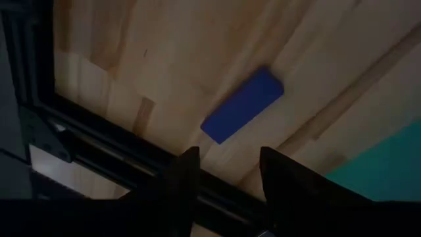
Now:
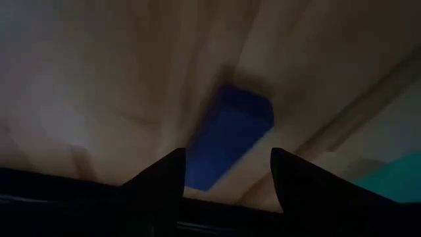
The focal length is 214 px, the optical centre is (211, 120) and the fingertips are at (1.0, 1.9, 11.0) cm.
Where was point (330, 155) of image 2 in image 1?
[314, 143]
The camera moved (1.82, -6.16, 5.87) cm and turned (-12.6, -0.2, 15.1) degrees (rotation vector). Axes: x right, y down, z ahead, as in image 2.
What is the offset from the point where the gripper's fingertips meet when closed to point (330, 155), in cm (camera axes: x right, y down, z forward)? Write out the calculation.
In image 1: (314, 143)
Lens distortion: small
Corrected for the turn = (314, 143) rotated by (12.6, 0.2, -15.1) degrees = (313, 68)
Shift in y = 68 - 155 = -87 px
Pixels from centre = 68 - 120 = -52 px
Depth = (focal length * move down - pixels from centre * move ahead) / shift = (214 * (-6.16) - (-52) * 5.87) / (-87) = (-1318.24 - (-305.24)) / (-87) = -1013 / (-87) = 11.6 cm
Right of the camera = (x - centre x) * depth / focal length = (330 - 211) * 11.6 / 214 = 6.5 cm
Down from the camera = (y - centre y) * depth / focal length = (155 - 120) * 11.6 / 214 = 1.9 cm
From the fingertips = (right, down, depth) - fingertips = (6.5, 1.9, 11.6) - (1.0, 1.9, 11.0) = (5.5, 0.0, 0.6) cm
Would closing now pinch that exact spot? no
